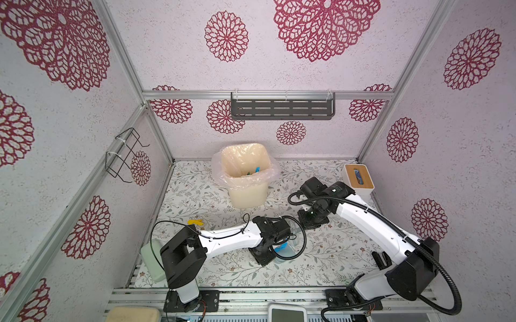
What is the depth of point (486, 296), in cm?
60.0
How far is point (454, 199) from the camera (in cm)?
69.4
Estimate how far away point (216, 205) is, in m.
1.035
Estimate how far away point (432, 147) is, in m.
0.775
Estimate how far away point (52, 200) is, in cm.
54.7
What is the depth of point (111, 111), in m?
0.763
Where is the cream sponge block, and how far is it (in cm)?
(149, 314), 69.7 cm
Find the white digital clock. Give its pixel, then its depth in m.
(277, 312), 0.698 m
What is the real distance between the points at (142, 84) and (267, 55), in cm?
57.5
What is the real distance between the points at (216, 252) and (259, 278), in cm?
40.1
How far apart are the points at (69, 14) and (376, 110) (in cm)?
126.6
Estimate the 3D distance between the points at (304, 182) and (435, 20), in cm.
77.0
